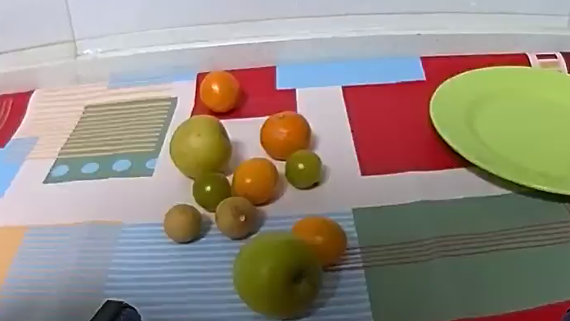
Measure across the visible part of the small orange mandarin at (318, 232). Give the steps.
Physical span ≈ 3.4 cm
Edge pixels: (304, 217), (342, 257)
Span in the image = √((342 - 304)² + (257 - 217)²) = 55 px
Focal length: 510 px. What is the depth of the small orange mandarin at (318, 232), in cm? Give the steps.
Depth = focal length × physical span / span in the image = 510 × 3.4 / 55 = 31.5 cm
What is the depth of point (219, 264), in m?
0.31
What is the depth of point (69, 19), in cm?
49.0
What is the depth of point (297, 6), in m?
0.52
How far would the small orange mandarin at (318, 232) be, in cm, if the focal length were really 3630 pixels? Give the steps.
Depth = focal length × physical span / span in the image = 3630 × 3.4 / 55 = 224.4 cm
